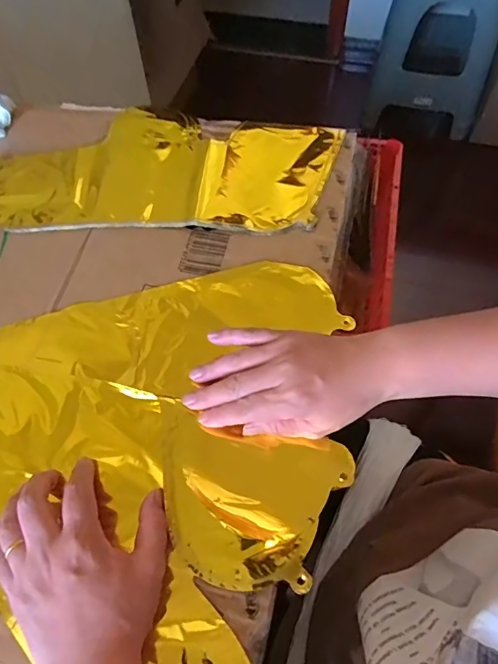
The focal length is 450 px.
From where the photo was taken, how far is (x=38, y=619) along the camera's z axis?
258 mm

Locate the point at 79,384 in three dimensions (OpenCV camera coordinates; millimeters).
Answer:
(-143, 44, 371)

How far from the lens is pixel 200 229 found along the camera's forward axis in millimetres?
461

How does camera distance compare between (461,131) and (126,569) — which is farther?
(461,131)

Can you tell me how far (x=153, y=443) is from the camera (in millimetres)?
350

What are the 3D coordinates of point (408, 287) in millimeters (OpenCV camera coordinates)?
(493, -135, 1443)

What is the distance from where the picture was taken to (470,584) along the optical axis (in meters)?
0.31

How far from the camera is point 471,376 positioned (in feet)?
1.11

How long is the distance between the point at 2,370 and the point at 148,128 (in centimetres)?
31.4

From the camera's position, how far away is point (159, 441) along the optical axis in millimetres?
351

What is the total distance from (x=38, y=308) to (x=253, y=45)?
182.9 cm

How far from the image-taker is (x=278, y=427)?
1.111 ft

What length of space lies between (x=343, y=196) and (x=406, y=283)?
3.379ft

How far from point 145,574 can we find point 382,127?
1.85 metres

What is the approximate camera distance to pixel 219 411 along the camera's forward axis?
34.7 centimetres

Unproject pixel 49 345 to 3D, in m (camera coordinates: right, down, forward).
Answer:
(-0.176, 0.012, 0.391)

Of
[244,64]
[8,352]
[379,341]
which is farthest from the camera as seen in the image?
[244,64]

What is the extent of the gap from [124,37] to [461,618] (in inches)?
69.26

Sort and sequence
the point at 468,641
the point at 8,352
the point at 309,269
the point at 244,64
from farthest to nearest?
the point at 244,64, the point at 309,269, the point at 8,352, the point at 468,641

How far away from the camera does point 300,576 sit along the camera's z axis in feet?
1.00

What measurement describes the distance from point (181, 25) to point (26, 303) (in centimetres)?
175.5

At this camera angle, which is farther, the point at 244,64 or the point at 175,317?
the point at 244,64

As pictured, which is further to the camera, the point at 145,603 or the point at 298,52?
the point at 298,52
